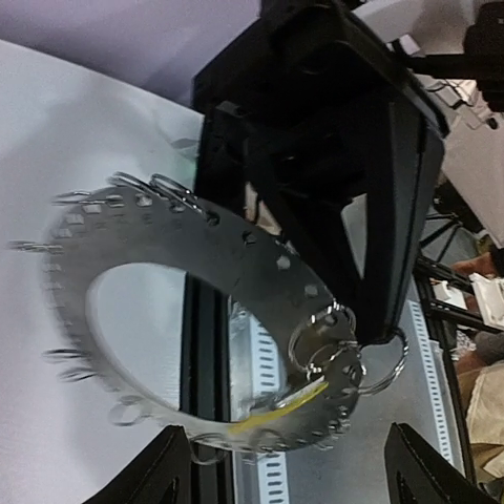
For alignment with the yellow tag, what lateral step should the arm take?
Right 0.8cm.
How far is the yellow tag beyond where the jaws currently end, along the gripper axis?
~2.5cm.
